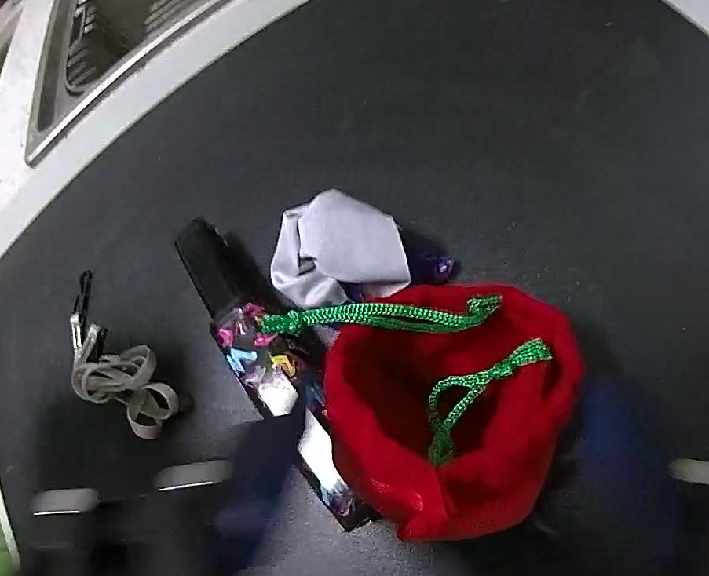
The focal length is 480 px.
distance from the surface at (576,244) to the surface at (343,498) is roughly 11.0 cm
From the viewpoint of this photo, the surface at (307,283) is 14.9 cm away.
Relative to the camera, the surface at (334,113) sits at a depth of 20.2 cm.
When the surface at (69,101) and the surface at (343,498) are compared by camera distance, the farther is the surface at (69,101).
